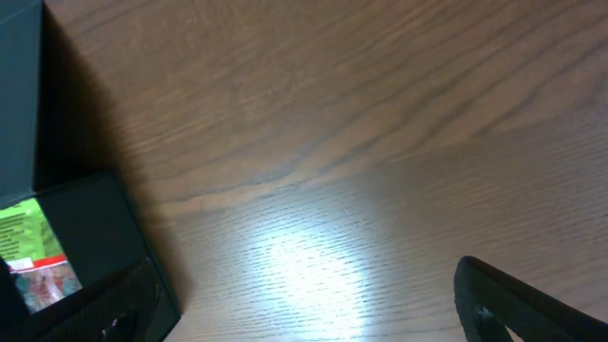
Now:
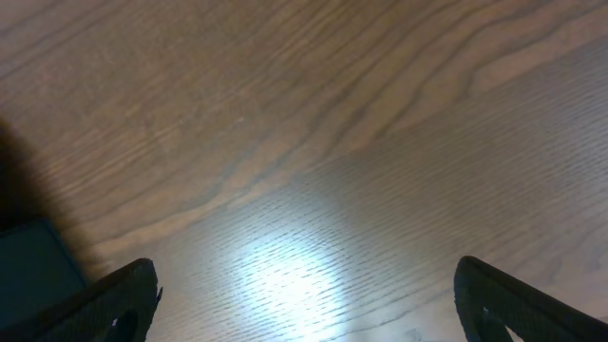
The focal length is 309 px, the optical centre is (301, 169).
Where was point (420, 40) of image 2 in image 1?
[551, 34]
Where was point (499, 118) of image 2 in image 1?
out of view
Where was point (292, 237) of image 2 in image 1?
[363, 226]
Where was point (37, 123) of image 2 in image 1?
[123, 75]
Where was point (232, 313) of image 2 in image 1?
[285, 292]
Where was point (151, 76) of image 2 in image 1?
[246, 40]
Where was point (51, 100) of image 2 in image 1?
[141, 53]
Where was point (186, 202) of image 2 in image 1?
[259, 175]
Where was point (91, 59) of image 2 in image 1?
[187, 16]
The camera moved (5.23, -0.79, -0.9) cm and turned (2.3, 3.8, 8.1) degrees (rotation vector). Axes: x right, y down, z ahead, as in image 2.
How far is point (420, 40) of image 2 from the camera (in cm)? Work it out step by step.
Same point in image 1: (551, 34)
Lens distortion: small
Without the rotation = (551, 34) rotated by (-2.3, -3.8, -8.1) degrees = (496, 24)
Shift in x = 496 - 420 = 76 px
Pixels from centre = 496 - 301 = 195 px
Depth = (focal length * move right - pixels from centre * move ahead) / shift = (309 * 5.23 - 195 * (-0.9)) / 76 = (1616.07 - (-175.5)) / 76 = 1791.57 / 76 = 23.6 cm
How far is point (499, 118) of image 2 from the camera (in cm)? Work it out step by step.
Same point in image 1: out of view, so can't triangulate
Depth ≈ 23.8 cm
